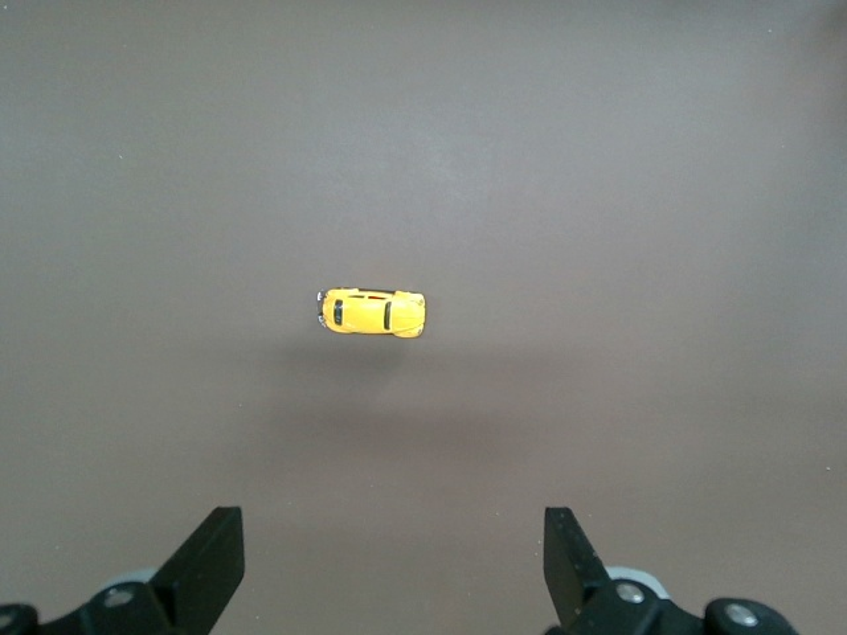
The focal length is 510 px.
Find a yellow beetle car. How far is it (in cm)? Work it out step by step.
Pixel: (372, 311)
Edges: (318, 308), (424, 316)
Apparent span = sqrt((424 - 318)**2 + (316 - 308)**2) = 106 px
Physical span ~ 10.9 cm
Distance = focal length * physical span / apparent span = 510 * 10.9 / 106 = 52.4 cm
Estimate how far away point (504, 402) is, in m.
0.571
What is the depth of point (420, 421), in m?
0.573
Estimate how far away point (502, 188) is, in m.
0.535
